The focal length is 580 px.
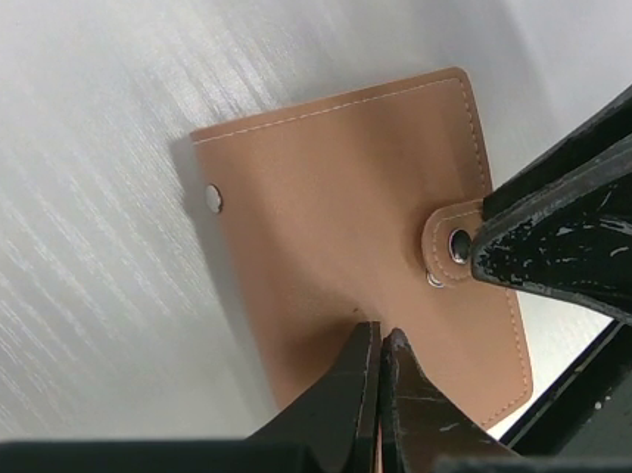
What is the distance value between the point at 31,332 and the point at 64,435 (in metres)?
0.025

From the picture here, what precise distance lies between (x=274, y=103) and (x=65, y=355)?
0.079 m

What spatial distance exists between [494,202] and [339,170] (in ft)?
0.146

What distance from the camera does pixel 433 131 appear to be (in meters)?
0.154

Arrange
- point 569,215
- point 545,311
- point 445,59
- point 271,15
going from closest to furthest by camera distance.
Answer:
point 569,215 < point 271,15 < point 445,59 < point 545,311

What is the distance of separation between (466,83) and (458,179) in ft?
0.088

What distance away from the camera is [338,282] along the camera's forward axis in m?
0.146

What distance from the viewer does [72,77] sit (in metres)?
0.135

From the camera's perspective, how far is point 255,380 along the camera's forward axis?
0.504ft

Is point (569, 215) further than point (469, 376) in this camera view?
No

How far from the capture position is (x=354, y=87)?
16.1cm

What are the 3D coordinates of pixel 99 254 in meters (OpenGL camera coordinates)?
(-0.050, -0.004, -0.138)

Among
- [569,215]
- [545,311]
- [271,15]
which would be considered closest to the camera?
[569,215]

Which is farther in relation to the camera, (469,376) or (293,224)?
(469,376)

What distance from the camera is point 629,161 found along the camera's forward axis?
0.108 metres

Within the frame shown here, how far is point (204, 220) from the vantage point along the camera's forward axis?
14.7 centimetres

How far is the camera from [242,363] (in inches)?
5.98

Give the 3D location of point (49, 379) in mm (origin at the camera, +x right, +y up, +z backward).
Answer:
(-60, -33, -135)

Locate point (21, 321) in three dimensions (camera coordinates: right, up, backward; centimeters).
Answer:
(-6.5, -1.9, -13.2)

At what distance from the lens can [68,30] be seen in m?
0.134

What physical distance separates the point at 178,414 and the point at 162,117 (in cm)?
7.3

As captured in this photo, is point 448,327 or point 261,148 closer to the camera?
point 261,148

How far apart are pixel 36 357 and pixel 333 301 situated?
0.226 ft
